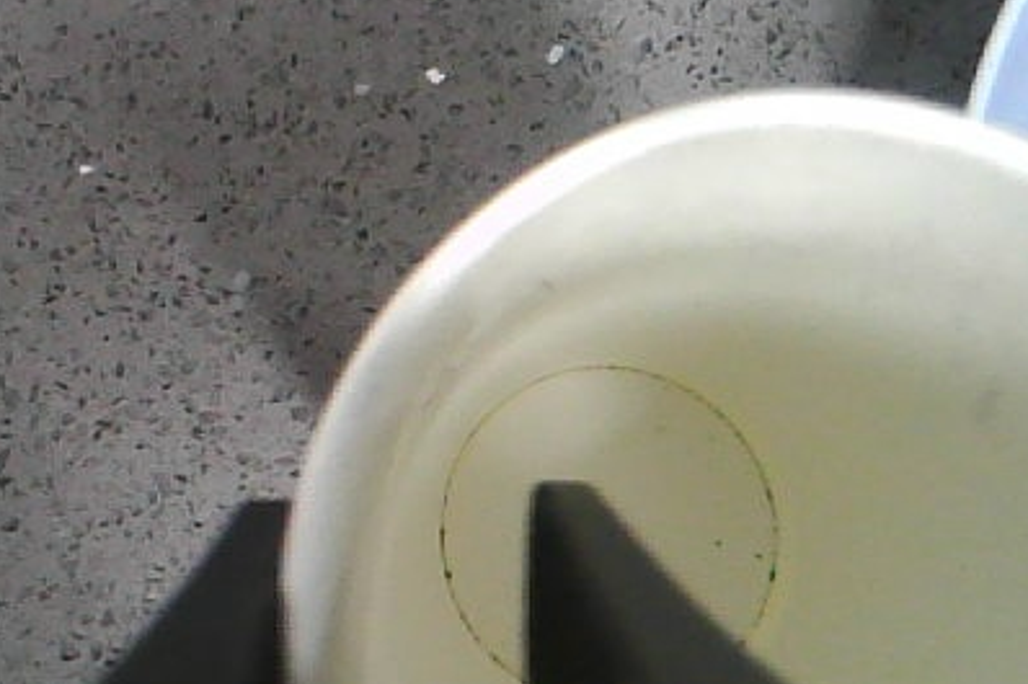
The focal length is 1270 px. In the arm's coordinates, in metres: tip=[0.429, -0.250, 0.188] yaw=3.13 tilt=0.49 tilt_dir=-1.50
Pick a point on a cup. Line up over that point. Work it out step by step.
Cup: pixel (853, 468)
Going straight down, the gripper lands at: (411, 570)
Offset right in the picture ≈ 0.056 m
Offset up in the picture ≈ 0.008 m
Picture right, in the arm's axes = (cos(yaw), sin(yaw)) = (cos(3.13), sin(3.13)) = (-1.000, 0.012)
Picture up, in the arm's axes = (-sin(yaw), cos(yaw)) = (-0.012, -1.000)
Move = offset right · picture right + offset up · picture up = 0.056 · (-1.000, 0.012) + 0.008 · (-0.012, -1.000) = (-0.056, -0.007) m
New position = tip + move = (0.429, -0.250) + (-0.056, -0.007) = (0.373, -0.257) m
Length of the move = √((-0.056)² + (-0.007)²) = 0.056 m
Already lined up (within 0.02 m)? 0.056 ≥ 0.02, so no
